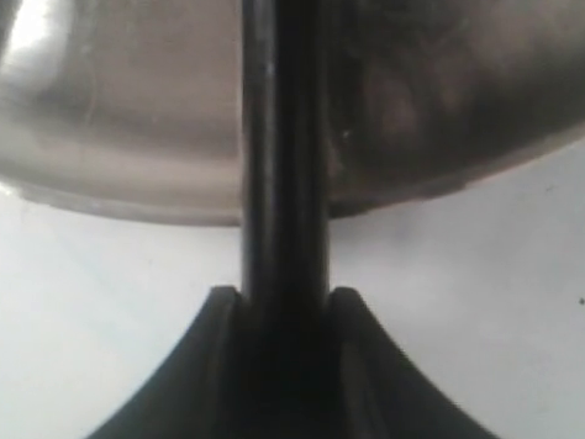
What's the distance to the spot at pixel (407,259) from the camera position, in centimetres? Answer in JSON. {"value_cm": 12.8}
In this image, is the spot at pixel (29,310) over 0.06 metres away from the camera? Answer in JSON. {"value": true}
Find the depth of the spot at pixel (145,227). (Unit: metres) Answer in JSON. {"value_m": 0.134}
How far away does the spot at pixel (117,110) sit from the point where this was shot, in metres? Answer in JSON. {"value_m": 0.124}
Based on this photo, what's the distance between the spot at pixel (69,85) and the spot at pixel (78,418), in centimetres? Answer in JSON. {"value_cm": 8.4}
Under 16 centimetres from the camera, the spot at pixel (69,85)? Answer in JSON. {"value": true}
